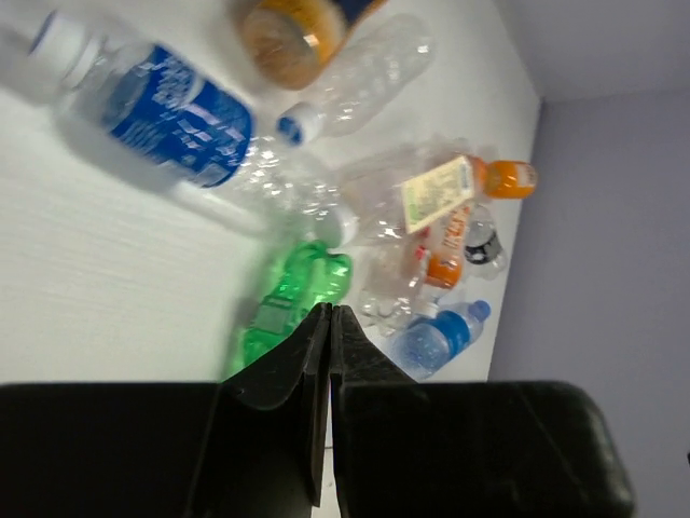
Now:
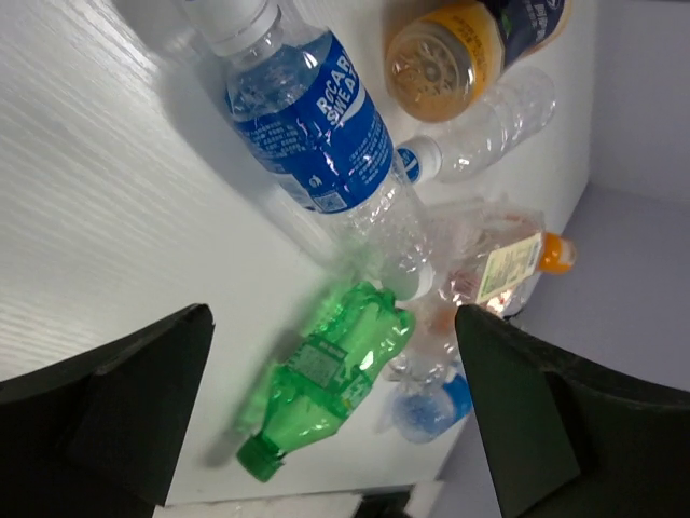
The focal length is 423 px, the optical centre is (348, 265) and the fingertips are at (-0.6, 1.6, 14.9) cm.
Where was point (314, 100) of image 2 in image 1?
[150, 97]
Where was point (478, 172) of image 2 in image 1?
[368, 119]
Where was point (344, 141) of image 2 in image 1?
[193, 121]
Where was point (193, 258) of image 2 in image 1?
[126, 253]
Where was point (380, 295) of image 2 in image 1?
[314, 247]
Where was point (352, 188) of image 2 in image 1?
[222, 156]
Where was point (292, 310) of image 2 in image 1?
[241, 281]
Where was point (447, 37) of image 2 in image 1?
[279, 14]
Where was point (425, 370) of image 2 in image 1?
[390, 306]
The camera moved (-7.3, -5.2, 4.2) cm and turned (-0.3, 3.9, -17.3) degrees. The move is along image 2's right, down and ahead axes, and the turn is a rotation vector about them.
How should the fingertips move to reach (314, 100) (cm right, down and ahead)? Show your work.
Same point in image 1: (150, 97)
Lens distortion: small
With the camera's turn undone = (150, 97) rotated by (0.3, -3.9, 17.3) degrees = (176, 32)
Parallax in x = 176 - 314 = -138 px
Pixels from centre = 176 - 348 = -172 px
Depth = (focal length * move right - pixels from centre * move ahead) / parallax = (423 * (-7.3) - (-172) * 4.2) / (-138) = (-3087.9 - (-722.4)) / (-138) = -2365.5 / (-138) = 17.1 cm
Right of the camera = (x - centre x) * depth / focal length = (314 - 348) * 17.1 / 423 = -1.4 cm
Down from the camera = (y - centre y) * depth / focal length = (100 - 265) * 17.1 / 423 = -6.7 cm
From the fingertips = (right, down, depth) - fingertips = (-1.4, -6.7, 17.1) - (-0.6, 1.6, 14.9) = (-0.8, -8.3, 2.2) cm
Is that point where the fingertips would close? no
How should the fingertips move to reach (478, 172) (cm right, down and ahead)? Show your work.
Same point in image 1: (368, 119)
Lens distortion: small
With the camera's turn undone = (368, 119) rotated by (0.3, -3.9, 17.3) degrees = (382, 125)
Parallax in x = 382 - 478 = -96 px
Pixels from centre = 382 - 348 = 34 px
Depth = (focal length * move right - pixels from centre * move ahead) / parallax = (423 * (-7.3) - 34 * 4.2) / (-96) = (-3087.9 - 142.8) / (-96) = -3230.7 / (-96) = 33.7 cm
Right of the camera = (x - centre x) * depth / focal length = (478 - 348) * 33.7 / 423 = 10.4 cm
Down from the camera = (y - centre y) * depth / focal length = (172 - 265) * 33.7 / 423 = -7.4 cm
From the fingertips = (right, down, depth) - fingertips = (10.4, -7.4, 33.7) - (-0.6, 1.6, 14.9) = (11.0, -9.0, 18.8) cm
Is that point where the fingertips would close? no
